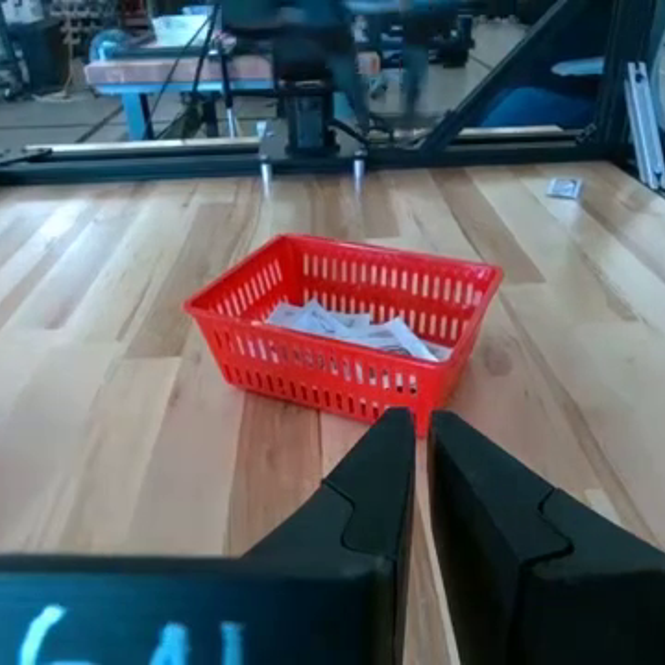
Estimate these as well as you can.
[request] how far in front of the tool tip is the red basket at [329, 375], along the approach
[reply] Around 0.184m to go.
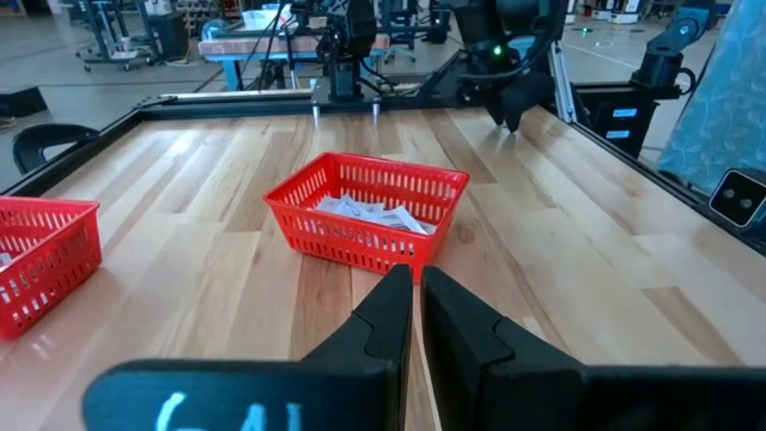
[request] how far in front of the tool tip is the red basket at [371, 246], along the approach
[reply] Around 0.180m to go.
